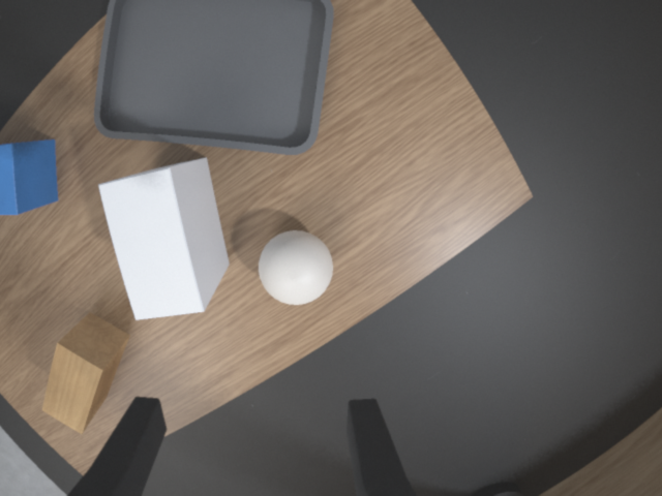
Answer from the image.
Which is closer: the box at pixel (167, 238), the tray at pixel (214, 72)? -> The nearer one is the box.
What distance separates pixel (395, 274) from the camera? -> Its depth is about 33.2 cm.
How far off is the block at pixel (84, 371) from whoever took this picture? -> It's roughly 27.2 cm from the lens.
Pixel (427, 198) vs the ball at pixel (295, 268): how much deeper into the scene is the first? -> Pixel (427, 198) is 4.8 cm farther back.
